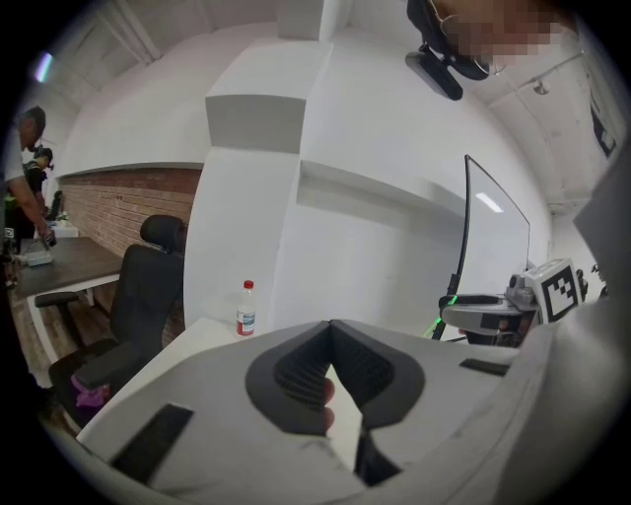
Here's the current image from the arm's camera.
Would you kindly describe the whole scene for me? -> This is a wide fisheye view of a bright indoor workspace with white walls and a section of brick. A bottle with a red cap stands on a white surface beyond dark gripper jaws, and a black chair and a dark-topped table are on the left. People are partly visible at the edges, and there is a large screen-like panel on the right.
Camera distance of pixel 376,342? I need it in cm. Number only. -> 7
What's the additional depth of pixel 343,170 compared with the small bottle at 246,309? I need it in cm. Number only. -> 11
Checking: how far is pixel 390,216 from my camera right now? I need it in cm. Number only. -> 75
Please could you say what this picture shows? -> It shows a gripper's view of an indoor workspace with a red-capped bottle, a black chair, a table and a few people partly in view.
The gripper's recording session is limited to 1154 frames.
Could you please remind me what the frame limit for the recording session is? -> 1154 frames.
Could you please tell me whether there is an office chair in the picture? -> Yes, there is an office chair on the left side.
